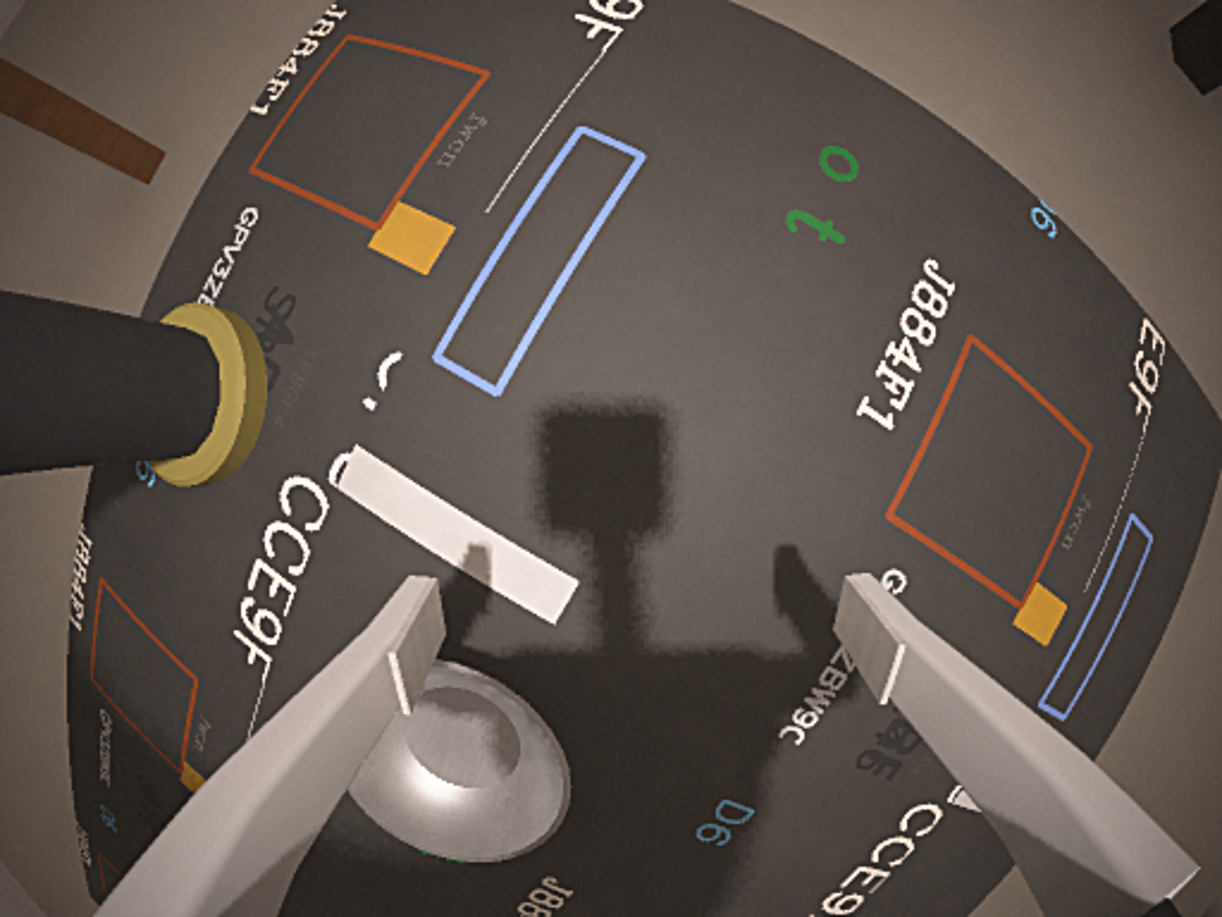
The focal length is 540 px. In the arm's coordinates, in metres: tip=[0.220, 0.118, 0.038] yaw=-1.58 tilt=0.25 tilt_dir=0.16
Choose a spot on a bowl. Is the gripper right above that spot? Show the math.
Bowl: at (466, 770)
Spot straight below the gripper: (639, 543)
Gap right in the picture ≈ -0.079 m
Gap up in the picture ≈ -0.112 m
Picture right, in the arm's axes = (cos(yaw), sin(yaw)) = (cos(-1.58), sin(-1.58)) = (-0.009, -1.000)
Picture up, in the arm's axes = (-sin(yaw), cos(yaw)) = (1.000, -0.009)
Move = gap right * picture right + gap up * picture up = -0.079 * (-0.009, -1.000) + (-0.112) * (1.000, -0.009) = (-0.111, 0.080) m
Target = tip + move = (0.220, 0.118) + (-0.111, 0.080) = (0.109, 0.198) m
Distance to move = sqrt((-0.111)^2 + 0.080^2) = 0.137 m
Lined up (within 0.02 m)? 0.137 >= 0.02, so no
